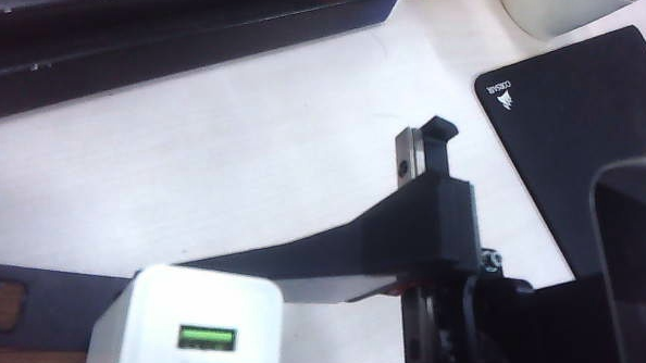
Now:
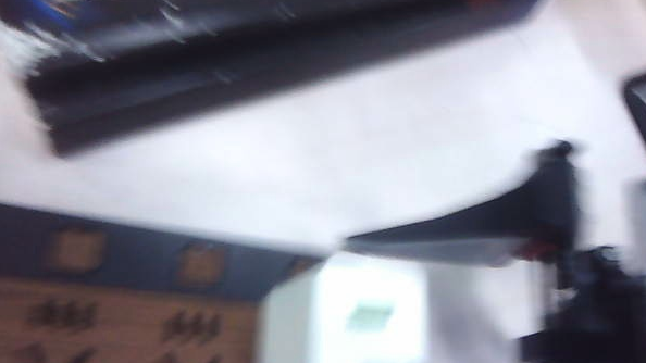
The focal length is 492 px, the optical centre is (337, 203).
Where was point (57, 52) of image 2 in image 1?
out of view
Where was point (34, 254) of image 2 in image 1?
out of view
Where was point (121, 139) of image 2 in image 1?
out of view
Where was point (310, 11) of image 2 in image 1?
out of view
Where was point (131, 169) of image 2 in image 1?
out of view
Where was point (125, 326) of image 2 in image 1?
out of view
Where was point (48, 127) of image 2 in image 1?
out of view
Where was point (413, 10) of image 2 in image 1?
[261, 1]
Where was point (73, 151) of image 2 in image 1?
out of view
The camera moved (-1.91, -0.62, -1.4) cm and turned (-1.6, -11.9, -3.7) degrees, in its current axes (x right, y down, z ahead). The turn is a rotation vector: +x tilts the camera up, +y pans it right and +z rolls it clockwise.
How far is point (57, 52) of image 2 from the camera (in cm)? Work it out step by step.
Same point in image 1: out of view, so can't triangulate
Estimated depth ≈ 17.2 cm
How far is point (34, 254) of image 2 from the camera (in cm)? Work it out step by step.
Same point in image 1: out of view, so can't triangulate
Estimated depth ≈ 16.8 cm
